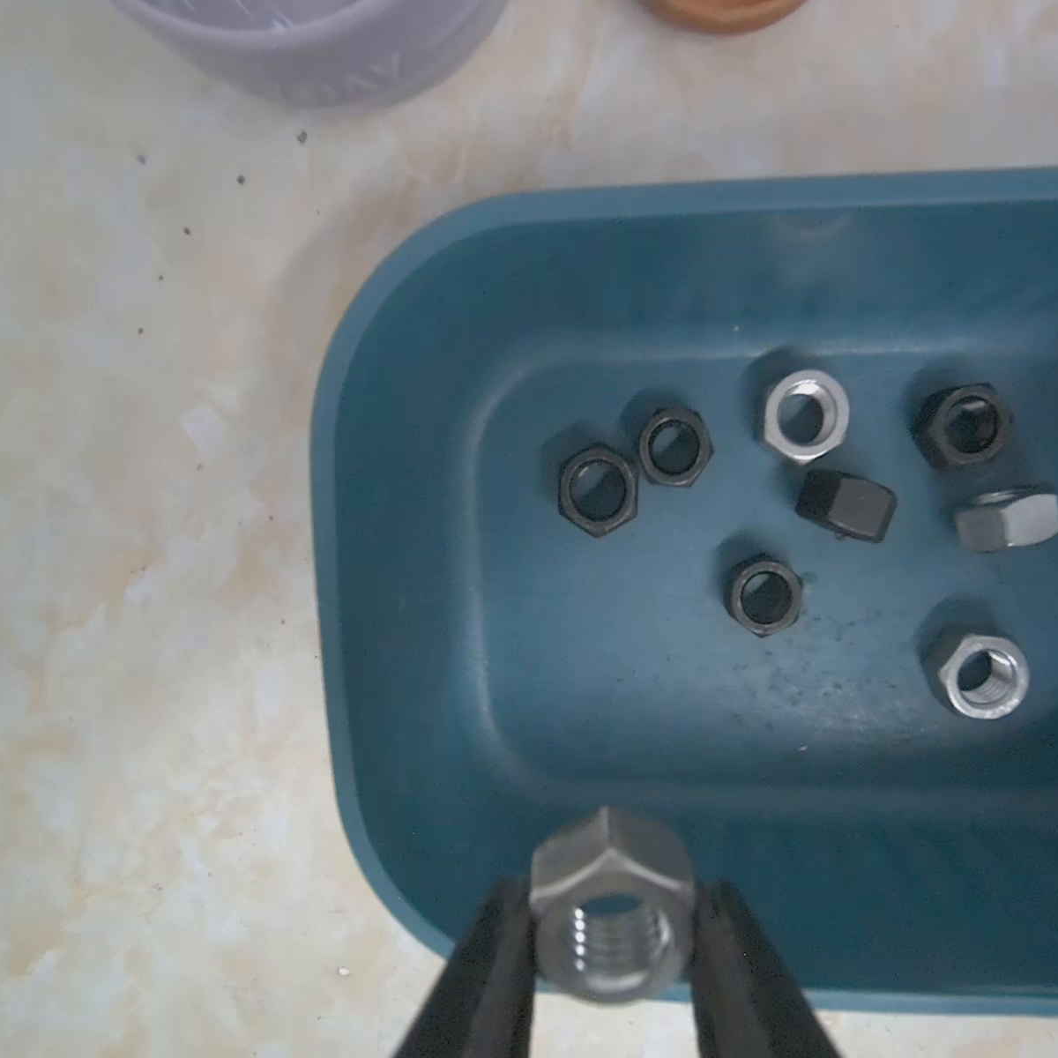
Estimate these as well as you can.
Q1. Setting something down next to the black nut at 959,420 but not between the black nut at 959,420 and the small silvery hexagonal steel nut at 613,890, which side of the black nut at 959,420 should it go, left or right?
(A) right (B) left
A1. A

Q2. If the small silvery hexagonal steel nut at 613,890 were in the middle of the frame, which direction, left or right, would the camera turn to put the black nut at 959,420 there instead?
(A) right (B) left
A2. A

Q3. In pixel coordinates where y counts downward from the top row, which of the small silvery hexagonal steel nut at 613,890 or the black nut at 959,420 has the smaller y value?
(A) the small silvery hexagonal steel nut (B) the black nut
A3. B

